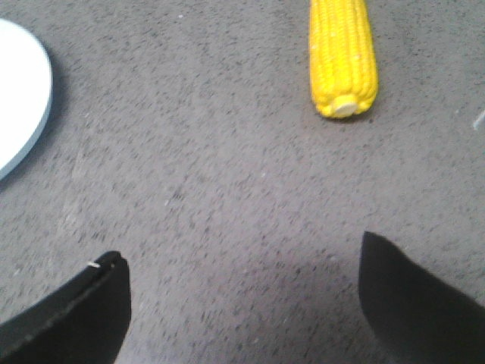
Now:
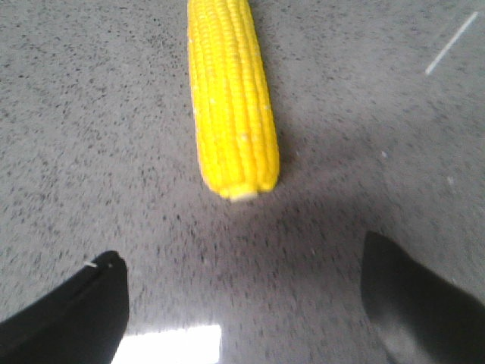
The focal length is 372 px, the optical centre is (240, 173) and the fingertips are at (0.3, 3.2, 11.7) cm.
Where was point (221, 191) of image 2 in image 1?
[324, 108]
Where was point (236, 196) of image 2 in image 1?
[341, 105]
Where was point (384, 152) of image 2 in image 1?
[457, 110]
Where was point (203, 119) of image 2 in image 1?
[321, 49]
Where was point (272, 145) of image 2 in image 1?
[375, 70]
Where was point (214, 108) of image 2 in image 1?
[333, 38]
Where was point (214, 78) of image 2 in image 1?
[334, 20]
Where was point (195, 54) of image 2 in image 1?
[319, 9]
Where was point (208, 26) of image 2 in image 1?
out of view
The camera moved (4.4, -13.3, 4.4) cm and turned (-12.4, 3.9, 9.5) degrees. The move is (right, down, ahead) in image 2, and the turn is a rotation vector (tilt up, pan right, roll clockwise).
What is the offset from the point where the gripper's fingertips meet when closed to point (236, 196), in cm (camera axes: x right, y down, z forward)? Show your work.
In image 1: (341, 105)
Lens distortion: small
Corrected for the turn = (341, 105) rotated by (12.4, -3.9, -9.5) degrees = (300, 4)
Parallax in y = 4 - 196 = -192 px
Pixels from centre = 4 - 173 = -169 px
Depth = (focal length * move down - pixels from centre * move ahead) / parallax = (372 * (-13.3) - (-169) * 4.4) / (-192) = (-4947.6 - (-743.6)) / (-192) = -4204 / (-192) = 21.9 cm
Right of the camera = (x - centre x) * depth / focal length = (236 - 240) * 21.9 / 372 = -0.2 cm
Down from the camera = (y - centre y) * depth / focal length = (196 - 173) * 21.9 / 372 = 1.4 cm
From the fingertips = (right, down, depth) - fingertips = (-0.2, 1.4, 21.9) - (0.3, 3.2, 11.7) = (-0.5, -1.8, 10.2) cm
If I closed now, would that point be between the fingertips? no
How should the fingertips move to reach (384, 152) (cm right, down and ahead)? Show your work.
In image 1: (457, 110)
Lens distortion: small
Corrected for the turn = (457, 110) rotated by (12.4, -3.9, -9.5) degrees = (418, -8)
Parallax in y = -8 - 152 = -160 px
Pixels from centre = -8 - 173 = -181 px
Depth = (focal length * move down - pixels from centre * move ahead) / parallax = (372 * (-13.3) - (-181) * 4.4) / (-160) = (-4947.6 - (-796.4)) / (-160) = -4151.2 / (-160) = 25.9 cm
Right of the camera = (x - centre x) * depth / focal length = (384 - 240) * 25.9 / 372 = 10.0 cm
Down from the camera = (y - centre y) * depth / focal length = (152 - 173) * 25.9 / 372 = -1.5 cm
From the fingertips = (right, down, depth) - fingertips = (10.0, -1.5, 25.9) - (0.3, 3.2, 11.7) = (9.7, -4.7, 14.2) cm
If I closed now, would that point be between the fingertips? no
